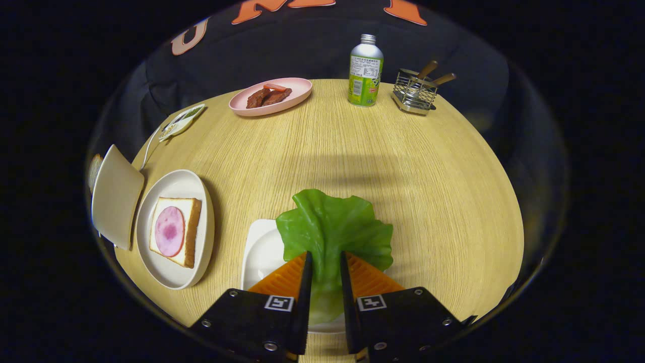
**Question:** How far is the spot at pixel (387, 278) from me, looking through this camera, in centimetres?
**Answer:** Its depth is about 9.1 centimetres.

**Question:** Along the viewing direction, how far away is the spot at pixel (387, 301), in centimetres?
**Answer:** It's about 6.1 centimetres away.

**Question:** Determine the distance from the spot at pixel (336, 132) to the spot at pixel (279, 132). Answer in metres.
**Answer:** It comes to 0.097 metres.

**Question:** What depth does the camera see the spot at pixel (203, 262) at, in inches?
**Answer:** About 4.8 inches from the camera.

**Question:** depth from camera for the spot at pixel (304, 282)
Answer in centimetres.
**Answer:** 9.2 centimetres or so.

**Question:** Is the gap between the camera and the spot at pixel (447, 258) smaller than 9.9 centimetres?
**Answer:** no

